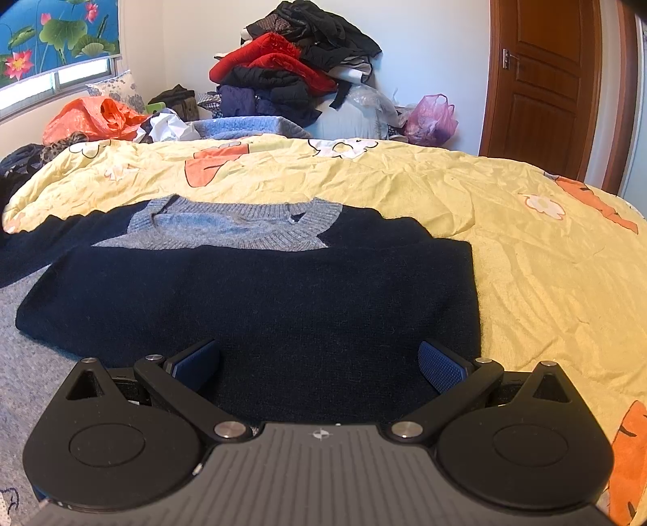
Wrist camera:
Estimate how far from the lens the sweater at (259, 307) is. Give it in cm. No need to be exact.
Answer: 15
Estimate how far from the lens pixel (406, 160) is. Give it in cm. No need to be exact.
Answer: 36
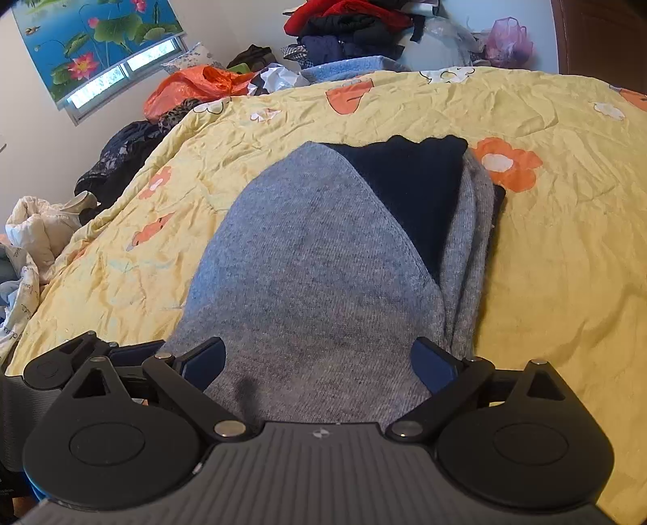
Estimate how far from the lens the folded grey garment at (316, 274) is. Give it in cm. No need to be exact.
Answer: 18
Estimate how far from the lens the yellow bedspread at (566, 250) is. Give it in cm. No need to be exact.
Answer: 15
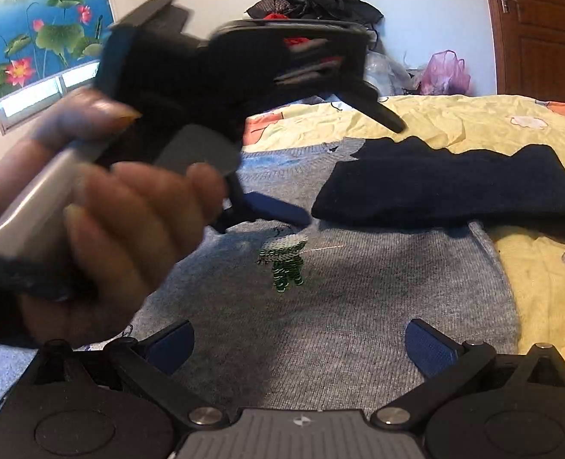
Estimate how far from the lens the small grey knit sweater at (313, 316) is. Give it in cm. No need to be exact.
Answer: 16
Estimate how far from the lens the pink plastic bag at (446, 71) is. Give it in cm. No need to be exact.
Answer: 151
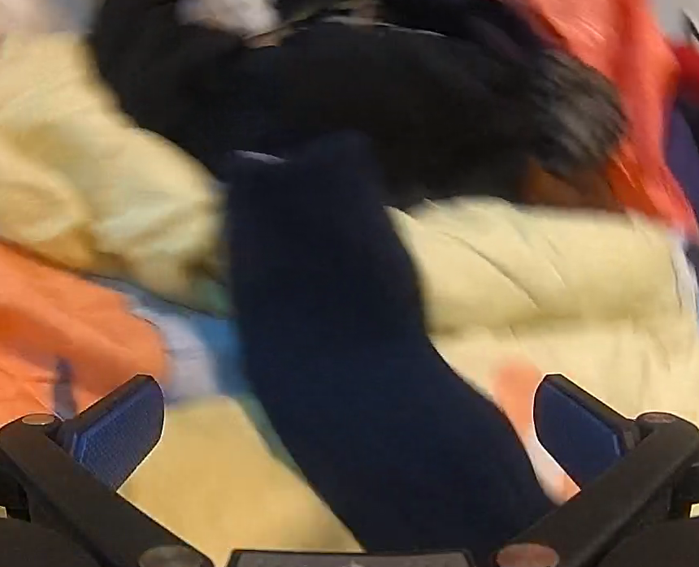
Estimate how far from the lens the outstretched navy sleeve at (352, 346) is. Give it in cm. No need to be exact.
Answer: 20
Estimate how far from the lens the yellow quilt at (35, 151) is. Give it in cm. No need to be exact.
Answer: 16
